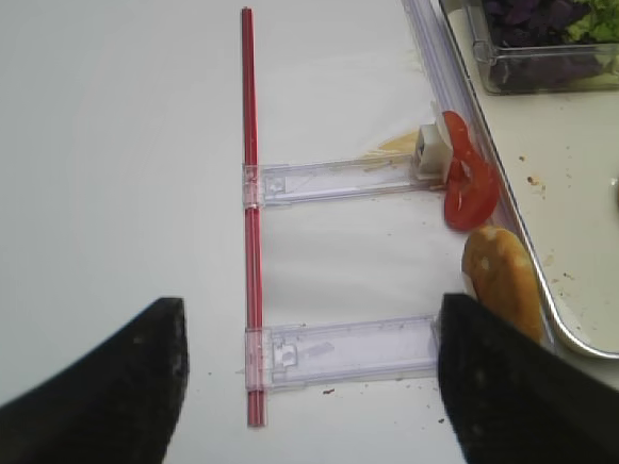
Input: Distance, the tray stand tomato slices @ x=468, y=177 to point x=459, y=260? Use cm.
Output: 6.1
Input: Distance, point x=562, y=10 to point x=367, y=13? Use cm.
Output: 17.5
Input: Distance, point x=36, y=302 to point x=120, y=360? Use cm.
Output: 32.5
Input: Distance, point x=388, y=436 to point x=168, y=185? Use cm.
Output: 24.6
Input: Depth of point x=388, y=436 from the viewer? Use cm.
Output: 31.1
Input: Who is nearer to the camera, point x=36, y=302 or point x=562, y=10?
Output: point x=36, y=302
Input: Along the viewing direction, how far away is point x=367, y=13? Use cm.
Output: 51.1
